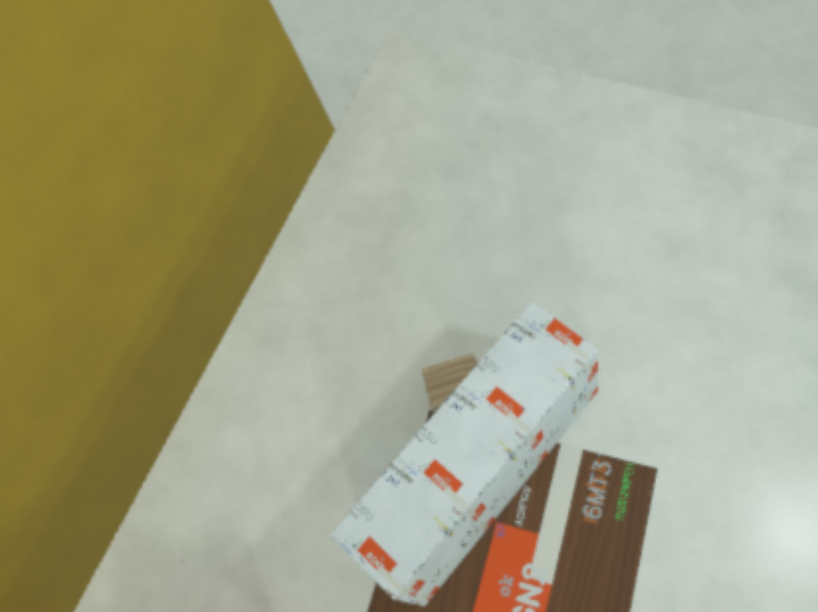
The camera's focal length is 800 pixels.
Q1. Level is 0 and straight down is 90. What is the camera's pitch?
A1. about 64°

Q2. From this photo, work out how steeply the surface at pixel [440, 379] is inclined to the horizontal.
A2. about 0°

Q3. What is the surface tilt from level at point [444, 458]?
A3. about 0°

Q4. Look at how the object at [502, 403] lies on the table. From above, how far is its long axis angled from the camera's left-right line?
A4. about 47°

